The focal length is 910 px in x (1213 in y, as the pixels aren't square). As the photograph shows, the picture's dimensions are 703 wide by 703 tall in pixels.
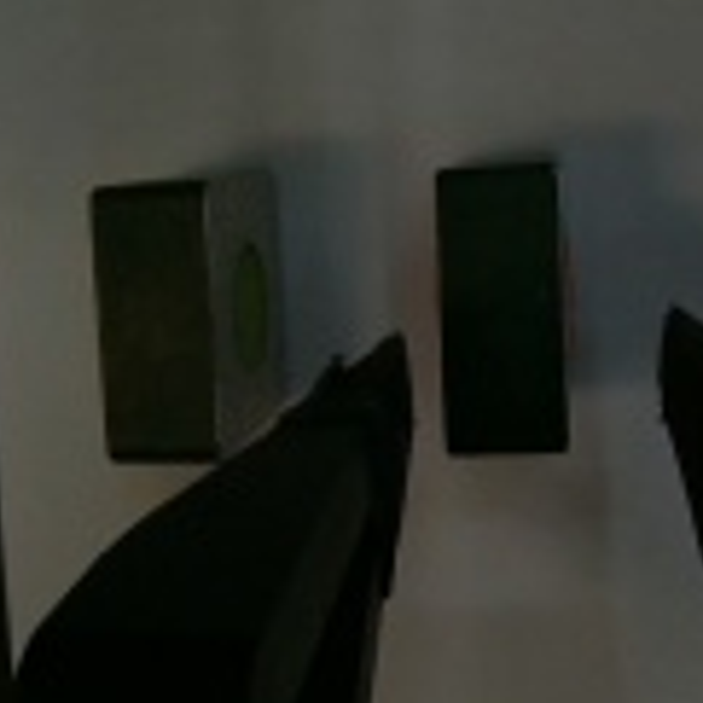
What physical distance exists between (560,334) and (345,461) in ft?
0.181

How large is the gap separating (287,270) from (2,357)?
6.5 centimetres

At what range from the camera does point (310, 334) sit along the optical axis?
19.2 centimetres

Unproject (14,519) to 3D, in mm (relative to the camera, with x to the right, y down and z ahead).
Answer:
(-73, 27, 215)

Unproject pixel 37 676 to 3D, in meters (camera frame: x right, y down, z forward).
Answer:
(-0.025, 0.019, 0.078)

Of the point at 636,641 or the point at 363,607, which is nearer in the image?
the point at 363,607

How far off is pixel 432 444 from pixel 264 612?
0.110 metres

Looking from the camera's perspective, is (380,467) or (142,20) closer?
(380,467)

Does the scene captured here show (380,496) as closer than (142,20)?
Yes

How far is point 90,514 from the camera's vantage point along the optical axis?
210 mm

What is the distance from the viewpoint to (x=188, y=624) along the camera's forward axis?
0.081 metres

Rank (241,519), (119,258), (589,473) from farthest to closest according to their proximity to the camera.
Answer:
(589,473) > (119,258) > (241,519)

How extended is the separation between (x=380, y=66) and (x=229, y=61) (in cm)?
3.1

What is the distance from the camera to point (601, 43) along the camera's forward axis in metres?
0.171

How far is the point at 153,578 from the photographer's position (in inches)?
3.44

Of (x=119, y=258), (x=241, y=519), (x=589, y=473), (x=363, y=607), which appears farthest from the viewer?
(x=589, y=473)

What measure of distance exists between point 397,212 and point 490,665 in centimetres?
7.4

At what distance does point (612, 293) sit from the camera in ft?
0.580

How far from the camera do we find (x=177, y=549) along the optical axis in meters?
0.092

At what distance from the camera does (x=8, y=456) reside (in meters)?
0.213

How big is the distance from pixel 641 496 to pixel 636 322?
0.089ft

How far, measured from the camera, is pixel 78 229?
0.661 feet

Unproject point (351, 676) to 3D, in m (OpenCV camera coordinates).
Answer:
(0.000, 0.030, 0.117)
